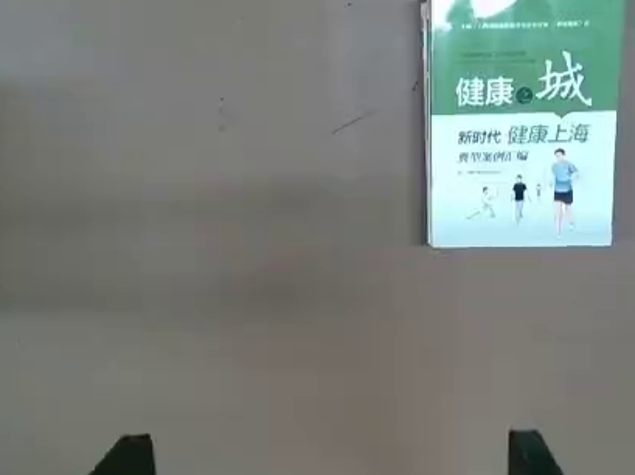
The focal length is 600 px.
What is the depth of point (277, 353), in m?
0.656
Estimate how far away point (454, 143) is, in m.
0.565
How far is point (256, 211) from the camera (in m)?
0.625
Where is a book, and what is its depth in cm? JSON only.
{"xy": [520, 59], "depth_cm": 54.7}
